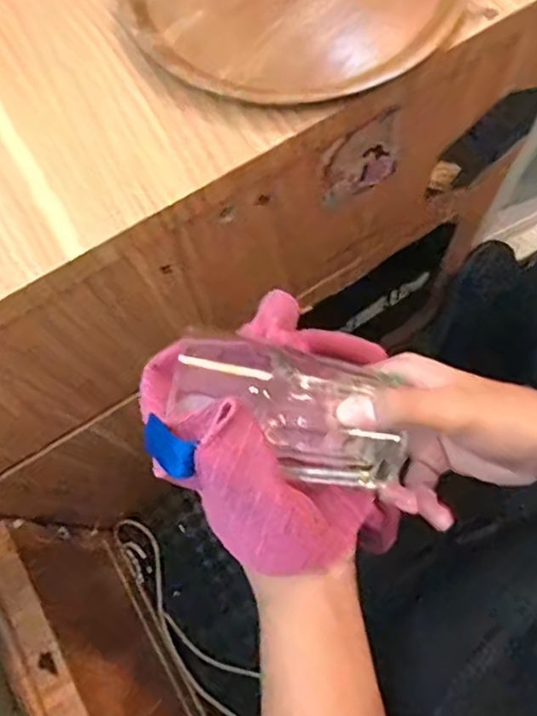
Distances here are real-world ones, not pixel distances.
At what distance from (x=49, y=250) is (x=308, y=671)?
0.325 metres

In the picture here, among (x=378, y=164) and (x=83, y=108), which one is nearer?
(x=83, y=108)

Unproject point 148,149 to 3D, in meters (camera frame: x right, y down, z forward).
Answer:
(-0.094, -0.165, 0.478)

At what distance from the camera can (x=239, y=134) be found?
1.546 feet

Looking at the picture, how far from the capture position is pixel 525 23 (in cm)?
53.3

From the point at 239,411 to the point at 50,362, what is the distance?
0.327 metres

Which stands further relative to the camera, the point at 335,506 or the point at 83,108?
the point at 83,108

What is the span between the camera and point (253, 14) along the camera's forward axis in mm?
511

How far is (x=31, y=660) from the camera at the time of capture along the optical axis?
0.814 m

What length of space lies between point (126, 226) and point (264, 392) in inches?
7.43

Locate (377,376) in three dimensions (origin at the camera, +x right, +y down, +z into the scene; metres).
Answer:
(0.064, 0.010, 0.366)

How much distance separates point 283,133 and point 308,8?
12.2 cm

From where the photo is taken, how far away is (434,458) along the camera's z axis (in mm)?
409

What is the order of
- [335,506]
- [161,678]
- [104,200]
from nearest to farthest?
[335,506] → [104,200] → [161,678]

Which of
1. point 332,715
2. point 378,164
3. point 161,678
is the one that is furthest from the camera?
point 161,678

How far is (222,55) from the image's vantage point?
19.40 inches

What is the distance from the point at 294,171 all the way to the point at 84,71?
7.64 inches

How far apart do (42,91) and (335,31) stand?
24.8 centimetres

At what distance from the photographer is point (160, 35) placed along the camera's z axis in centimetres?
49.6

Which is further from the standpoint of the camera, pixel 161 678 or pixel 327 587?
pixel 161 678

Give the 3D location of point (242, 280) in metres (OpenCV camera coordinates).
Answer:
(-0.027, -0.082, 0.645)

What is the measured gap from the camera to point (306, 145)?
0.497m

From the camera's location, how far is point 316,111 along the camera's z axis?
47.4 centimetres
